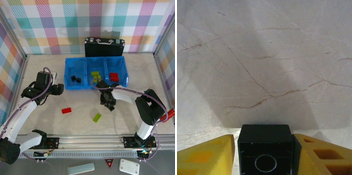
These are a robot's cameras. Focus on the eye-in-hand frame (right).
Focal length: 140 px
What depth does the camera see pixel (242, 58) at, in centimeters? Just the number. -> 9.1
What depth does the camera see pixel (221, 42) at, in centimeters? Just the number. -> 8.9
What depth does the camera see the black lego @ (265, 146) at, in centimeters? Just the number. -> 8.2
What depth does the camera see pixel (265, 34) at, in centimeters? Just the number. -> 8.8
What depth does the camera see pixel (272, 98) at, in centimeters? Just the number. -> 9.8
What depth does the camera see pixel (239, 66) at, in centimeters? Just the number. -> 9.3
